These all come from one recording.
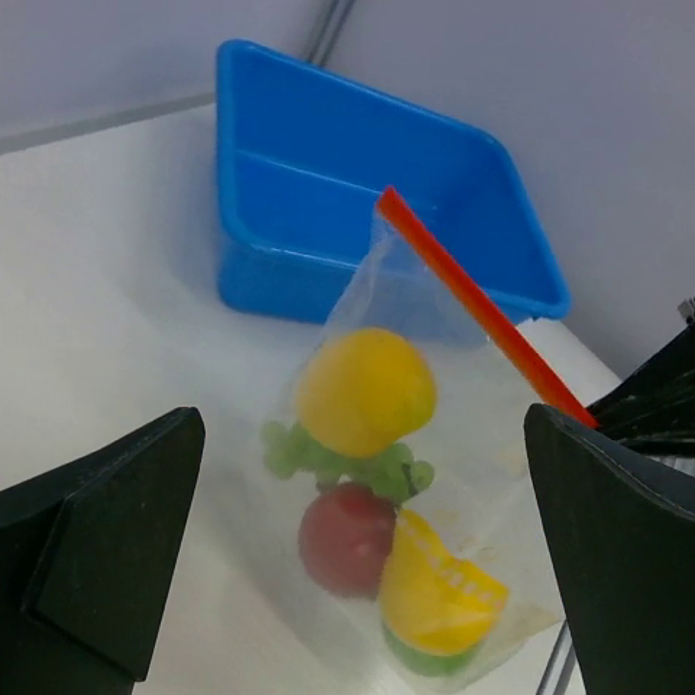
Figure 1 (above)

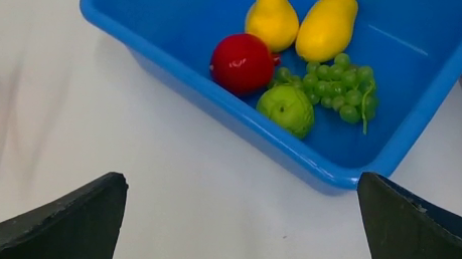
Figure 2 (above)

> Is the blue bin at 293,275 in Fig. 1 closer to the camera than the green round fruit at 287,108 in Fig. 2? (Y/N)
N
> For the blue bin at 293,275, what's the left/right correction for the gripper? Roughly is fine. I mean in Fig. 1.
left by 6cm
